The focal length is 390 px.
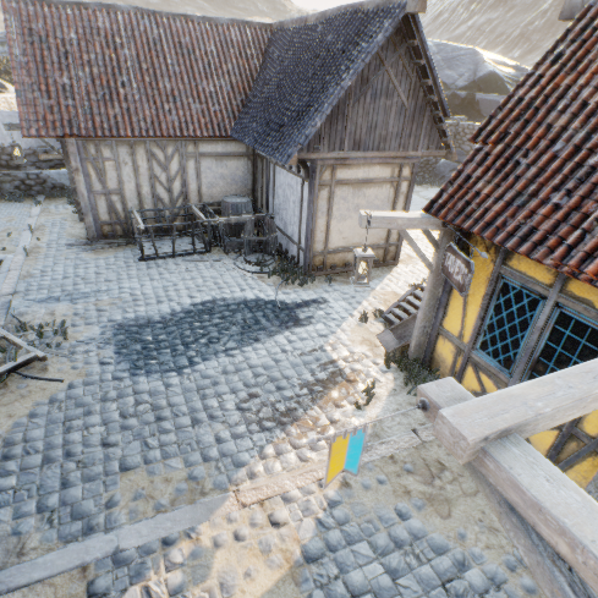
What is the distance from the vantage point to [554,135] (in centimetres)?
527

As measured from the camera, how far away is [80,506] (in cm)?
460

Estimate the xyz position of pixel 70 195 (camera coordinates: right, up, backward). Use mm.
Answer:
(-8994, 4035, -15631)

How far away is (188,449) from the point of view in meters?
5.45

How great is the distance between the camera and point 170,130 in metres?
11.4

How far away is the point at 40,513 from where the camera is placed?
4.50m

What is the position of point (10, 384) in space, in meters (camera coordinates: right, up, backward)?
(-4.81, -1.44, -6.39)

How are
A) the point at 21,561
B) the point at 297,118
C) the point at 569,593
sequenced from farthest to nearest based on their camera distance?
the point at 297,118, the point at 21,561, the point at 569,593

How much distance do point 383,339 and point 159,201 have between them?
8244 millimetres

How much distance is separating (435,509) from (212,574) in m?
2.83

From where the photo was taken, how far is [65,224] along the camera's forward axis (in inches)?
522

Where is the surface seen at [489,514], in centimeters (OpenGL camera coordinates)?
(244, -276, -484)

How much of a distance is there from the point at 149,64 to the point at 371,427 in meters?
11.9

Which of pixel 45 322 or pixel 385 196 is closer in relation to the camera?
pixel 45 322

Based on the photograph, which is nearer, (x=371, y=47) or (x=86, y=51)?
(x=371, y=47)

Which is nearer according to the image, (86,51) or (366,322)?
(366,322)

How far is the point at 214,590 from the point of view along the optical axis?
3.88 m

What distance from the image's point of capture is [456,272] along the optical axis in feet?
18.3

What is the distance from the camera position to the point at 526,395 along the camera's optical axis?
2468 mm

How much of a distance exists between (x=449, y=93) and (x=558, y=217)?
2257 cm

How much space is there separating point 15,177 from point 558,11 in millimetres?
91885

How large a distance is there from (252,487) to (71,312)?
5.97 meters

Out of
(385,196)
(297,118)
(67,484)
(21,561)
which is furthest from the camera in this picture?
(385,196)
